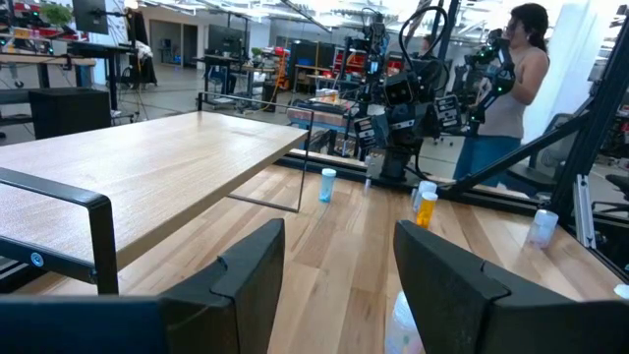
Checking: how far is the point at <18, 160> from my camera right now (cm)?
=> 24.8 cm.
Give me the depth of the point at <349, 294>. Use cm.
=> 37.8 cm.
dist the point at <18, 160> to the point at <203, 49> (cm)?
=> 449.5 cm.
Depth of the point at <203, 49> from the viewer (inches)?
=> 165.7 in.
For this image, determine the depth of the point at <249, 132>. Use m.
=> 0.454 m.
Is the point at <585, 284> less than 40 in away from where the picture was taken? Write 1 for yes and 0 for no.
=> 1
